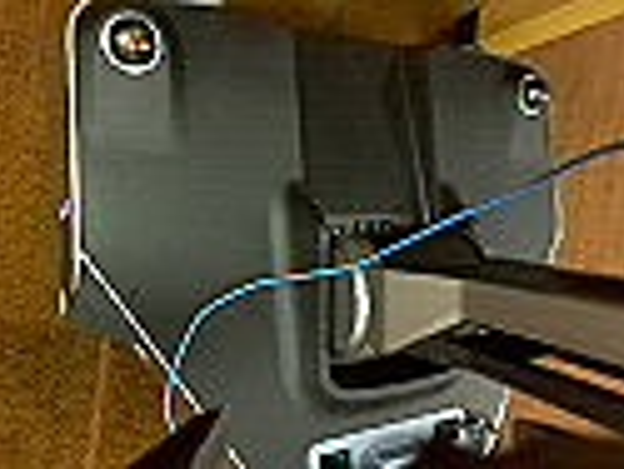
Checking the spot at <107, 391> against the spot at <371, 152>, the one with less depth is the spot at <371, 152>.
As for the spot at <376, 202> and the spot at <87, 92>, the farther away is the spot at <376, 202>.
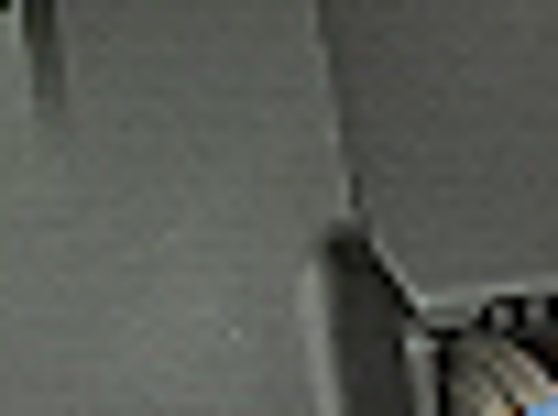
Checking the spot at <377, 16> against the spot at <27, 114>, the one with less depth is the spot at <27, 114>.
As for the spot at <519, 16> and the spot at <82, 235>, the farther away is the spot at <519, 16>.
